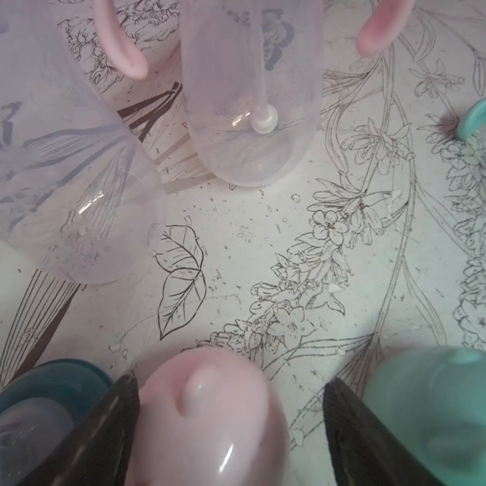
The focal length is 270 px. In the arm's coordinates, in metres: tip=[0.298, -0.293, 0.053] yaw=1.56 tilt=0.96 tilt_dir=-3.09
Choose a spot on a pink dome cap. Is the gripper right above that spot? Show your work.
Pink dome cap: pixel (210, 424)
Going straight down, the gripper lands at: (233, 392)
Error right in the image ≈ -0.007 m
Error up in the image ≈ -0.008 m
Image right, in the arm's axes = (cos(yaw), sin(yaw)) = (cos(1.56), sin(1.56)) = (0.011, 1.000)
Image up, in the arm's axes = (-sin(yaw), cos(yaw)) = (-1.000, 0.011)
Move = error right * image right + error up * image up = -0.007 * (0.011, 1.000) + (-0.008) * (-1.000, 0.011) = (0.008, -0.007) m
New position = tip + move = (0.298, -0.293) + (0.008, -0.007) = (0.306, -0.300) m
Distance to move = sqrt(0.008^2 + (-0.007)^2) = 0.011 m
Lined up (within 0.02 m)? 0.011 < 0.02, so yes
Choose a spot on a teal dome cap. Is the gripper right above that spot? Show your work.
Teal dome cap: pixel (467, 420)
Going straight down, the gripper lands at: (233, 392)
Error right in the image ≈ 0.074 m
Error up in the image ≈ -0.007 m
Image right, in the arm's axes = (cos(yaw), sin(yaw)) = (cos(1.56), sin(1.56)) = (0.011, 1.000)
Image up, in the arm's axes = (-sin(yaw), cos(yaw)) = (-1.000, 0.011)
Move = error right * image right + error up * image up = 0.074 * (0.011, 1.000) + (-0.007) * (-1.000, 0.011) = (0.008, 0.074) m
New position = tip + move = (0.298, -0.293) + (0.008, 0.074) = (0.306, -0.219) m
Distance to move = sqrt(0.008^2 + 0.074^2) = 0.074 m
Lined up (within 0.02 m)? 0.074 >= 0.02, so no
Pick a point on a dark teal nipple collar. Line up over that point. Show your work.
Dark teal nipple collar: pixel (42, 391)
Going straight down, the gripper lands at: (233, 392)
Error right in the image ≈ -0.085 m
Error up in the image ≈ 0.000 m
Image right, in the arm's axes = (cos(yaw), sin(yaw)) = (cos(1.56), sin(1.56)) = (0.011, 1.000)
Image up, in the arm's axes = (-sin(yaw), cos(yaw)) = (-1.000, 0.011)
Move = error right * image right + error up * image up = -0.085 * (0.011, 1.000) + 0.000 * (-1.000, 0.011) = (-0.001, -0.085) m
New position = tip + move = (0.298, -0.293) + (-0.001, -0.085) = (0.297, -0.378) m
Distance to move = sqrt((-0.001)^2 + (-0.085)^2) = 0.085 m
Lined up before moving (within 0.02 m)? 0.085 >= 0.02, so no
